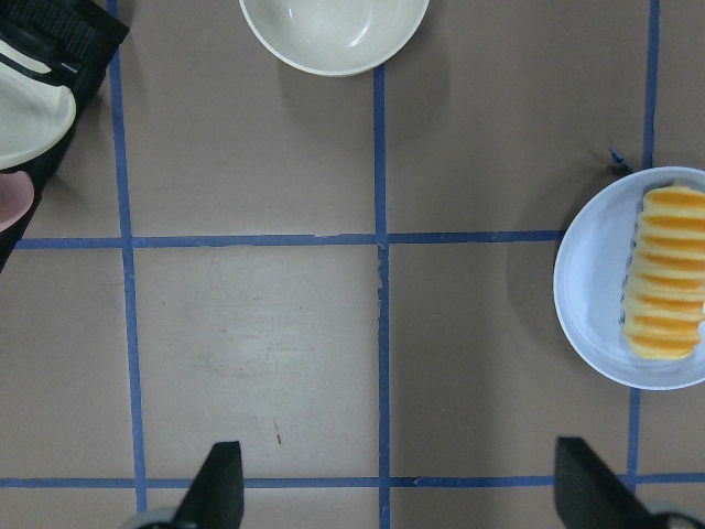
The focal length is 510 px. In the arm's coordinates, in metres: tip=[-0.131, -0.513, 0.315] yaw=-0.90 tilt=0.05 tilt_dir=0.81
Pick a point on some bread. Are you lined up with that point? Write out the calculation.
Bread: pixel (664, 289)
Where the gripper would land: (373, 305)
Offset right in the image ≈ 0.246 m
Offset up in the image ≈ 0.017 m
Image right, in the arm's axes = (cos(yaw), sin(yaw)) = (cos(-0.90), sin(-0.90)) = (0.622, -0.783)
Image up, in the arm's axes = (-sin(yaw), cos(yaw)) = (0.783, 0.622)
Move = offset right × image right + offset up × image up = 0.246 × (0.622, -0.783) + 0.017 × (0.783, 0.622) = (0.166, -0.182) m
Target = tip + move = (-0.131, -0.513) + (0.166, -0.182) = (0.035, -0.695) m
Distance to move = √(0.166² + (-0.182)²) = 0.246 m
Lined up (within 0.02 m)? 0.246 ≥ 0.02, so no
